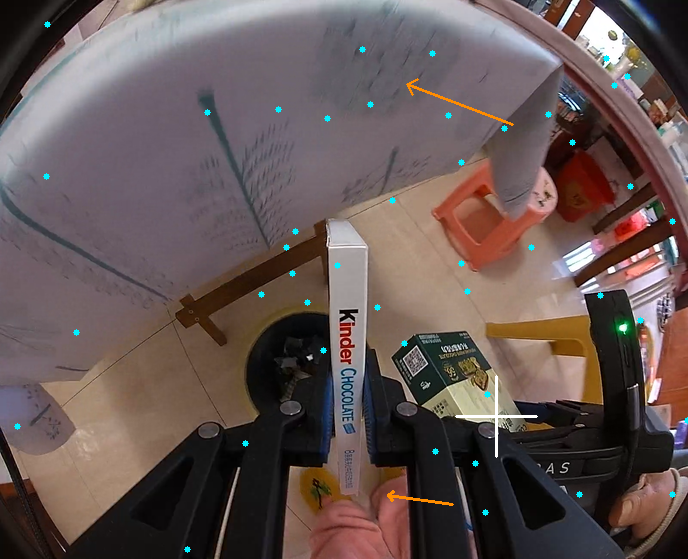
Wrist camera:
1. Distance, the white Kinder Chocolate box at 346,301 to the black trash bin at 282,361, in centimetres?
approximately 53.6 centimeters
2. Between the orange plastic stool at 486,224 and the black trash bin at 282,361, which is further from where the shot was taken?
the orange plastic stool
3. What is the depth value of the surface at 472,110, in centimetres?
approximately 14.5 centimeters
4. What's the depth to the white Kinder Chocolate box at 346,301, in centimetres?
approximately 8.5 centimeters
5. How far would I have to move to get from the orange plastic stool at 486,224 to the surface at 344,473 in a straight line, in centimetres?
approximately 92.5 centimeters
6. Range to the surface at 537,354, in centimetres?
approximately 73.4 centimeters
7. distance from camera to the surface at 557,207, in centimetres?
approximately 95.0 centimeters
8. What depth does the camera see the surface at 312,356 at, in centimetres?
approximately 59.2 centimeters
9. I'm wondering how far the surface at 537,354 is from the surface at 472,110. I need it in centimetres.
approximately 90.7 centimeters
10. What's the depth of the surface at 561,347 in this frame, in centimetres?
approximately 70.3 centimeters
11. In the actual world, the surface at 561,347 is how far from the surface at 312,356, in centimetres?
approximately 87.0 centimeters
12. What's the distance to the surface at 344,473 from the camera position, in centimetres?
approximately 12.5 centimeters
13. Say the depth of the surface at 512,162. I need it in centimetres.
approximately 24.7 centimeters
